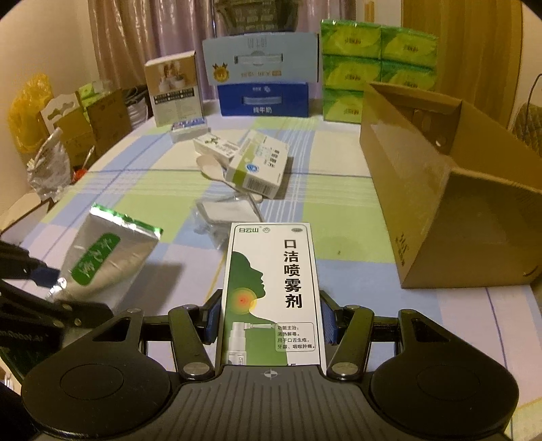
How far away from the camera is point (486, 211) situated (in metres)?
0.144

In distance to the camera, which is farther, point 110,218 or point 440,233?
point 110,218

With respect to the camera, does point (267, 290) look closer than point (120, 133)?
Yes

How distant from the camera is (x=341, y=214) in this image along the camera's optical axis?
31.1 cm

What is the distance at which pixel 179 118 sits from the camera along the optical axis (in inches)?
24.02

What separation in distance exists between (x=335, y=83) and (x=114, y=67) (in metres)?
1.865

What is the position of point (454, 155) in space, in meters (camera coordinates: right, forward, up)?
(0.386, 0.409, 0.164)

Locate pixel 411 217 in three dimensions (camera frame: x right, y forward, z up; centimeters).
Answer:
(12.9, 20.4, 1.6)

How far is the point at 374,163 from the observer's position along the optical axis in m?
0.351

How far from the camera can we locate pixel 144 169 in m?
0.441

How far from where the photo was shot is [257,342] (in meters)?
0.109

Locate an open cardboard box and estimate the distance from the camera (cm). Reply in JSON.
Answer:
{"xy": [451, 190], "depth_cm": 14.3}

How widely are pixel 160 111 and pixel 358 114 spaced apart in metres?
0.507

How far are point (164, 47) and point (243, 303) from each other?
5.969 feet

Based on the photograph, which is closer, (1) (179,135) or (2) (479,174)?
(2) (479,174)

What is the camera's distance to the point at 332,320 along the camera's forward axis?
104mm

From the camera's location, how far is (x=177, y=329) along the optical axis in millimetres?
77

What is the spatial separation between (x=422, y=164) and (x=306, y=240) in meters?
0.124
